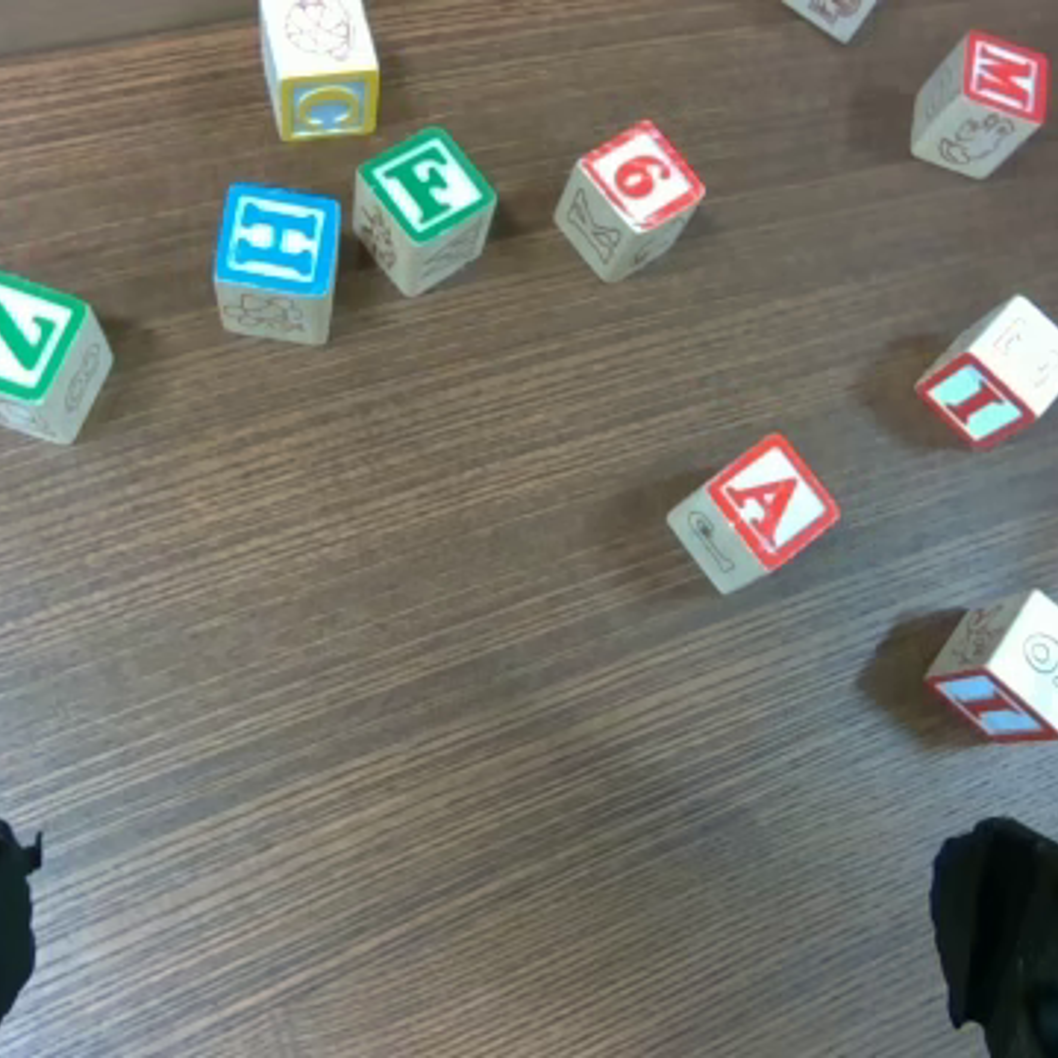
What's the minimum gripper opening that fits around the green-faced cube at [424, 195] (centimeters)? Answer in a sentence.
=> In reality, the green-faced cube at [424, 195] is 3.9 cm wide.
